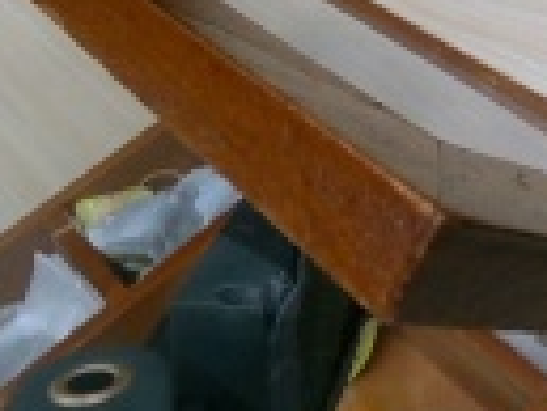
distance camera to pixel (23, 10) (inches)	22.1
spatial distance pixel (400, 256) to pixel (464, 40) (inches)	14.1
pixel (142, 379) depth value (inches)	2.8
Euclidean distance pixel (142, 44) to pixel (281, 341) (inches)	1.3
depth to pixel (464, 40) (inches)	15.9
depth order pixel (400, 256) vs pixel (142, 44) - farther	pixel (142, 44)
